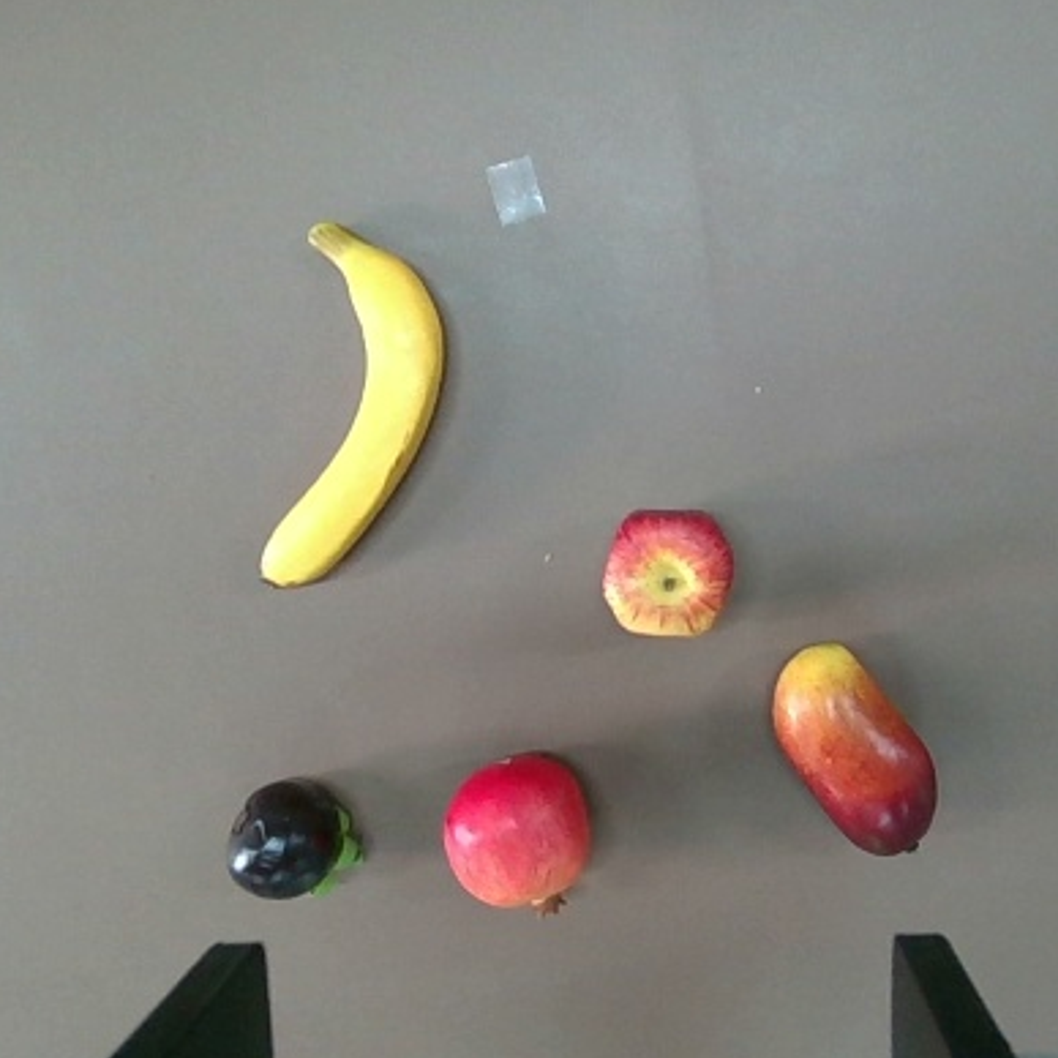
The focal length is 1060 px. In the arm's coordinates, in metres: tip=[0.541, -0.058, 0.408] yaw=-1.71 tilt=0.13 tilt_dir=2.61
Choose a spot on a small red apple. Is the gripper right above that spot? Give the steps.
Small red apple: pixel (666, 576)
Spot straight below the gripper: (669, 540)
Offset right in the picture: about -0.002 m
Offset up in the picture: about -0.017 m
Picture right, in the arm's axes = (cos(yaw), sin(yaw)) = (cos(-1.71), sin(-1.71)) = (-0.139, -0.990)
Picture up, in the arm's axes = (-sin(yaw), cos(yaw)) = (0.990, -0.139)
Move = offset right * picture right + offset up * picture up = -0.002 * (-0.139, -0.990) + (-0.017) * (0.990, -0.139) = (-0.017, 0.004) m
Goal = tip + move = (0.541, -0.058) + (-0.017, 0.004) = (0.524, -0.054) m
Distance to move = sqrt((-0.017)^2 + 0.004^2) = 0.017 m
Lined up (within 0.02 m)? 0.017 < 0.02, so yes
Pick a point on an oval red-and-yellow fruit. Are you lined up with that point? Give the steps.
Oval red-and-yellow fruit: pixel (849, 743)
Spot straight below the gripper: (669, 540)
Offset right in the picture: about 0.090 m
Offset up in the picture: about -0.108 m
Picture right, in the arm's axes = (cos(yaw), sin(yaw)) = (cos(-1.71), sin(-1.71)) = (-0.139, -0.990)
Picture up, in the arm's axes = (-sin(yaw), cos(yaw)) = (0.990, -0.139)
Move = offset right * picture right + offset up * picture up = 0.090 * (-0.139, -0.990) + (-0.108) * (0.990, -0.139) = (-0.119, -0.074) m
Goal = tip + move = (0.541, -0.058) + (-0.119, -0.074) = (0.422, -0.132) m
Distance to move = sqrt((-0.119)^2 + (-0.074)^2) = 0.140 m
Lined up (within 0.02 m)? 0.140 >= 0.02, so no
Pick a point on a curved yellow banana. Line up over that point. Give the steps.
Curved yellow banana: pixel (328, 522)
Spot straight below the gripper: (669, 540)
Offset right in the picture: about -0.176 m
Offset up in the picture: about 0.007 m
Picture right, in the arm's axes = (cos(yaw), sin(yaw)) = (cos(-1.71), sin(-1.71)) = (-0.139, -0.990)
Picture up, in the arm's axes = (-sin(yaw), cos(yaw)) = (0.990, -0.139)
Move = offset right * picture right + offset up * picture up = -0.176 * (-0.139, -0.990) + 0.007 * (0.990, -0.139) = (0.031, 0.173) m
Goal = tip + move = (0.541, -0.058) + (0.031, 0.173) = (0.572, 0.115) m
Distance to move = sqrt(0.031^2 + 0.173^2) = 0.176 m
Lined up before the move (within 0.02 m)? 0.176 >= 0.02, so no
